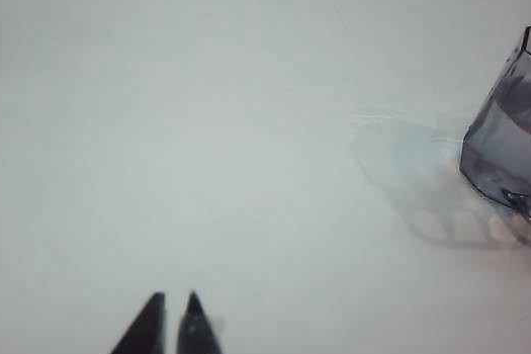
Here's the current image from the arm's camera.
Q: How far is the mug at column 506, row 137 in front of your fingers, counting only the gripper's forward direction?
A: 18 cm from the fingertips.
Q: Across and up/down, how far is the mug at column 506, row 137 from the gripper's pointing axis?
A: Move the gripper 18 cm to the right and 6 cm down.
